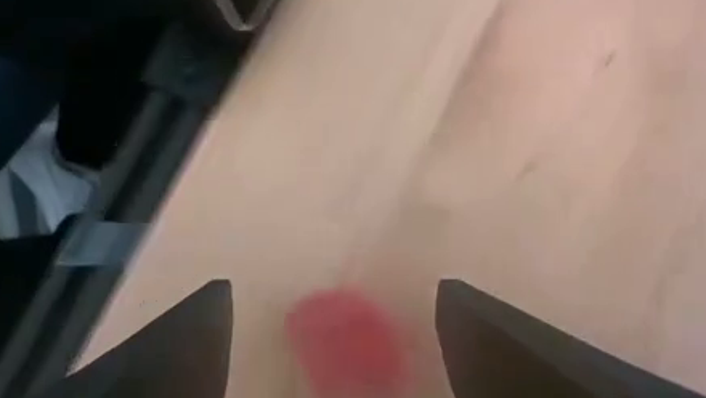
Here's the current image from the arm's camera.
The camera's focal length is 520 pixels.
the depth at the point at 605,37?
approx. 5.6 inches

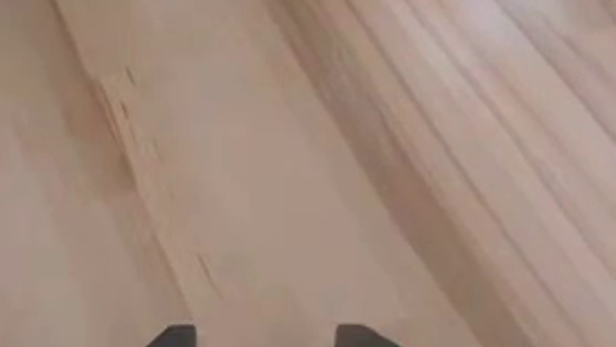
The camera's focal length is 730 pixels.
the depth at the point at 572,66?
approx. 18.0 inches

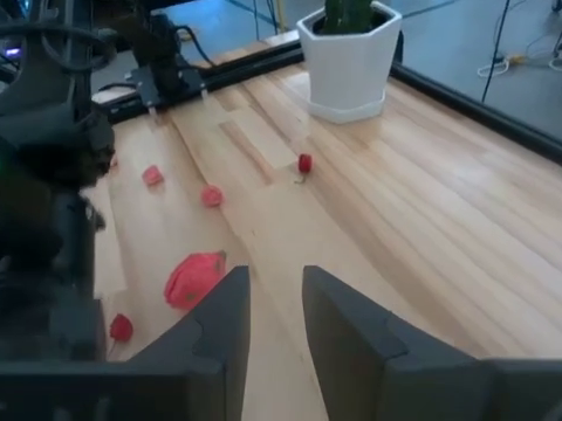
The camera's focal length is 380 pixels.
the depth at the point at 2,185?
approx. 6.5 inches

